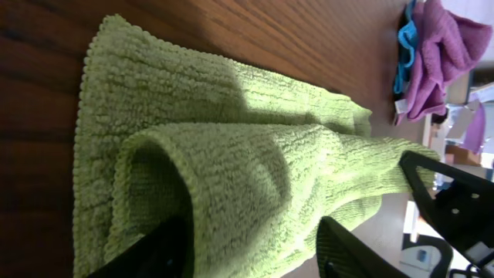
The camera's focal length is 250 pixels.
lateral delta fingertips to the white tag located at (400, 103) My estimate is 0.254 m right.
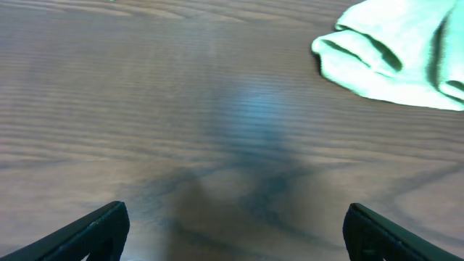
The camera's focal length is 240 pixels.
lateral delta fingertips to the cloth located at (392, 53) My estimate is 0.172 m right.
